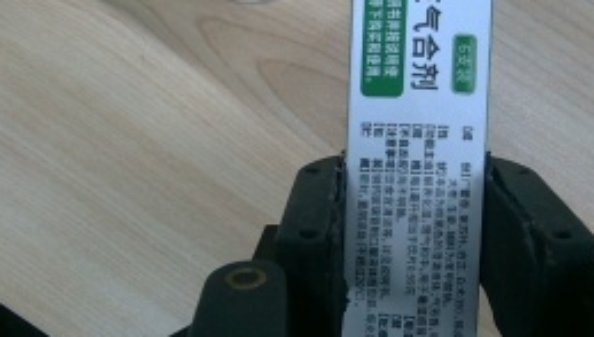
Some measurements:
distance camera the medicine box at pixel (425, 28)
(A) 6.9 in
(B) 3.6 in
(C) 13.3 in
B
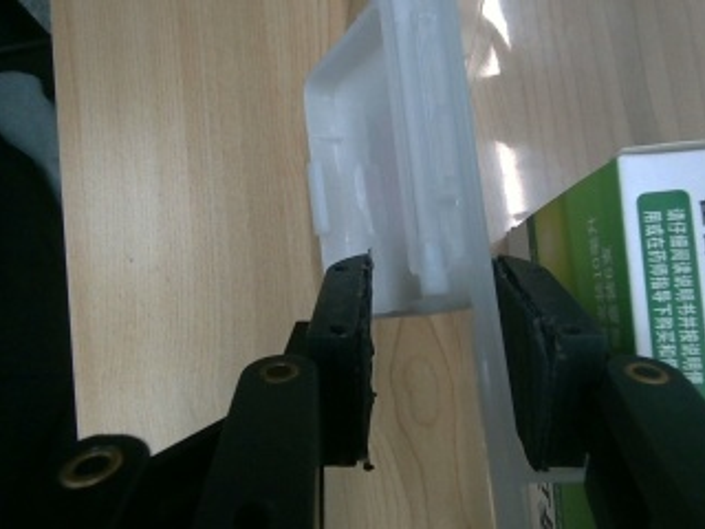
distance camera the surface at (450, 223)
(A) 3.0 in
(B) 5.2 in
A
